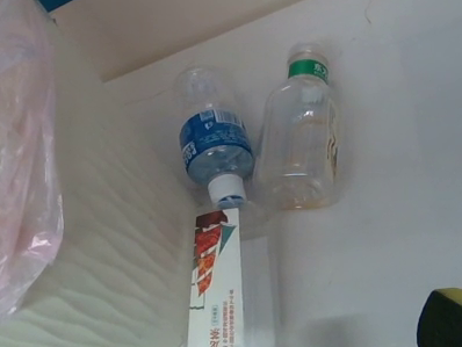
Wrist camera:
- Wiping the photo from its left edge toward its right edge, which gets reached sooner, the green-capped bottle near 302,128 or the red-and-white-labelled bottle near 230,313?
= the red-and-white-labelled bottle
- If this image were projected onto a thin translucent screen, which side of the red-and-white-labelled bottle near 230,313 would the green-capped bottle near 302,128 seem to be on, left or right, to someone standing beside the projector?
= right
